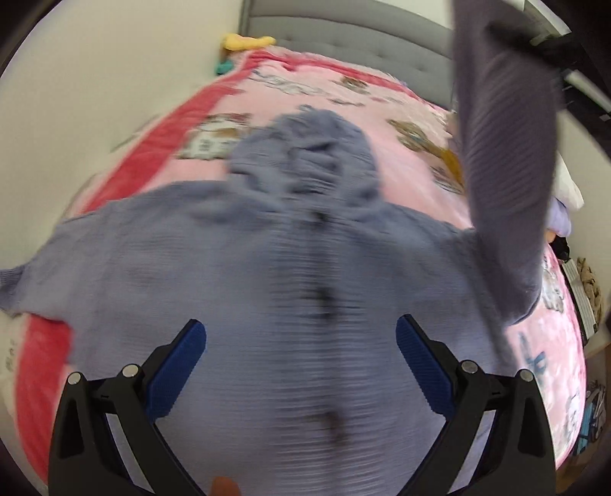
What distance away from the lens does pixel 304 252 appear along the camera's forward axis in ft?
0.880

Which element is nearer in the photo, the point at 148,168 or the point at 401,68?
the point at 148,168

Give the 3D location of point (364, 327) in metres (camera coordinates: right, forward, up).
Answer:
(0.064, 0.226, -0.073)

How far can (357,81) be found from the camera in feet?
3.002

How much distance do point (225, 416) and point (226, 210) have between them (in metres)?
0.233

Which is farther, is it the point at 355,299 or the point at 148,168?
the point at 148,168

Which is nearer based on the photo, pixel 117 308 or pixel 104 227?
pixel 117 308

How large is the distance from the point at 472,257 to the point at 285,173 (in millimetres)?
342

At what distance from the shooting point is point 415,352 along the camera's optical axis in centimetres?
8.8

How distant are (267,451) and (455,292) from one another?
0.980 feet

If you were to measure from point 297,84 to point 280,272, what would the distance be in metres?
0.867

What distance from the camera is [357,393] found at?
0.187m

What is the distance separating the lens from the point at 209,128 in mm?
461

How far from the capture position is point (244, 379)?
19.1 centimetres

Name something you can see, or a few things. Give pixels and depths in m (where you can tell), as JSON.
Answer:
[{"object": "pink bed blanket", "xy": [382, 125], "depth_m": 0.603}, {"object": "raised sleeve", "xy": [504, 160]}, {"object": "lavender knit hooded cardigan", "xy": [267, 275], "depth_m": 0.248}]

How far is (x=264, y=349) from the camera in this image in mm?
206

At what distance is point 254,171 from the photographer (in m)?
0.331

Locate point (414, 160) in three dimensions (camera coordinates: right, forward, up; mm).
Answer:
(279, 500, 238)
